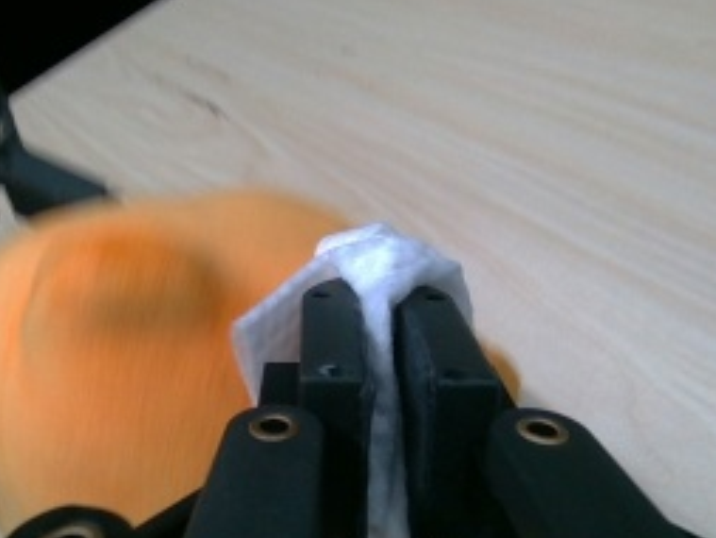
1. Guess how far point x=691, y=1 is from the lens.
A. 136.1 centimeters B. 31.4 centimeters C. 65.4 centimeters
B
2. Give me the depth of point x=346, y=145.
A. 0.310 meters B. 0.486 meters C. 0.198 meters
A
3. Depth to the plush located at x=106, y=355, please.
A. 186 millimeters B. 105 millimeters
B
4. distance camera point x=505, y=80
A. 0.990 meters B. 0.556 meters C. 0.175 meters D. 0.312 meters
D
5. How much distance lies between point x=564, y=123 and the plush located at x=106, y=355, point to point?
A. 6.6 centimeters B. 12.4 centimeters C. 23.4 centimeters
C
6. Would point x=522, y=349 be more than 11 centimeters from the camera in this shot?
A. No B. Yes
B
